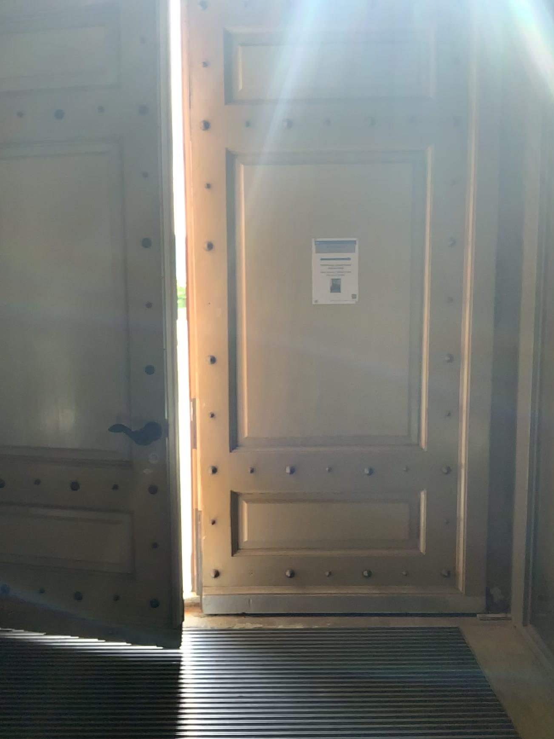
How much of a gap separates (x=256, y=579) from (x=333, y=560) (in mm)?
379

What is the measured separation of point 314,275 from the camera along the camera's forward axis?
10.2 feet

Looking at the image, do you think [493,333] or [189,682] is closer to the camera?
[189,682]

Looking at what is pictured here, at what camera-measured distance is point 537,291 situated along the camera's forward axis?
2909mm

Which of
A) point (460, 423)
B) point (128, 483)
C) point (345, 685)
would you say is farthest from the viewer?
point (460, 423)

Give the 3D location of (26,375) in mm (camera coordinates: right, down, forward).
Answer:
(-1105, 24, 3010)

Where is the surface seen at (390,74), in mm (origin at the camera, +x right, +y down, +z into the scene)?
(501, -1300, 3002)

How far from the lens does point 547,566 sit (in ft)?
10.2

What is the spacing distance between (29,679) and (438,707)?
159cm

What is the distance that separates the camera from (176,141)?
3048 millimetres

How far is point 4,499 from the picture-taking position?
3.12 m

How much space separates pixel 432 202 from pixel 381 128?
397 millimetres

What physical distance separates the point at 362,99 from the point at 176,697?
2.59 meters

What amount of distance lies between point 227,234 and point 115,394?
2.88 ft

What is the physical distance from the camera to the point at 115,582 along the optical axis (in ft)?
9.94

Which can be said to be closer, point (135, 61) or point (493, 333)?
point (135, 61)

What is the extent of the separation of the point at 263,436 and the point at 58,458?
0.93 m

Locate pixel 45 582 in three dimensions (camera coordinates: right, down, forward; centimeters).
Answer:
(-105, 97, 310)

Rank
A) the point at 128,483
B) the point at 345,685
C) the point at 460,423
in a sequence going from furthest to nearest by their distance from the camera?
the point at 460,423 → the point at 128,483 → the point at 345,685

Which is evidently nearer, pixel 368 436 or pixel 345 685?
pixel 345 685

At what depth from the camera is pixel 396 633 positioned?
10.1 ft

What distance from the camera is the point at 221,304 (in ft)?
10.3

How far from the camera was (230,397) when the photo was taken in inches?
126
